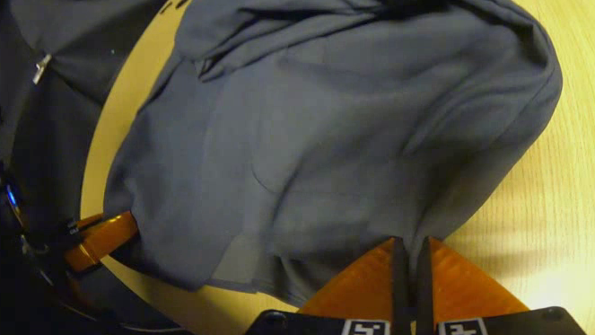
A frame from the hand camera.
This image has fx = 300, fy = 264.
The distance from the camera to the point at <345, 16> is 0.233 m.
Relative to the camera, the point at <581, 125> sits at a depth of 0.119 m.
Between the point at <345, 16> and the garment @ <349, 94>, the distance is 0.110 m.
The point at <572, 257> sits 0.107 m from the camera.
